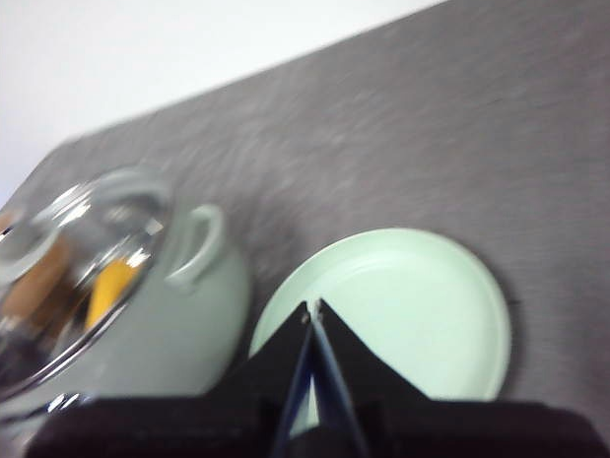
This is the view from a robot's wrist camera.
Quick one: depth of the plate at pixel (414, 306)? Tell me briefly.

356 mm from the camera.

Does the camera see the surface at (218, 406) from a shorter distance than the surface at (189, 389)? Yes or no?

Yes

camera to the surface at (585, 155) longer than camera to the surface at (59, 148)? Yes or no?

No

